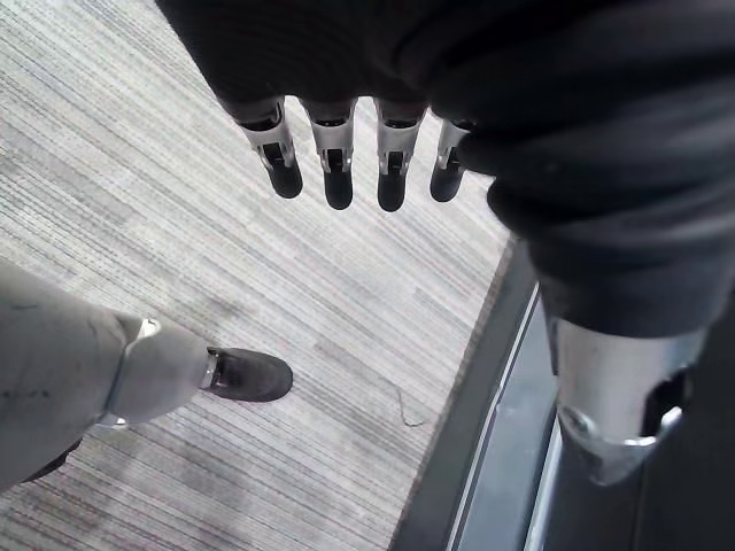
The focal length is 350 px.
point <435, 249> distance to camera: 694 mm
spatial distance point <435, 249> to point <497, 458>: 378 mm
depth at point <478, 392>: 564 mm
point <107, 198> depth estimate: 487 mm
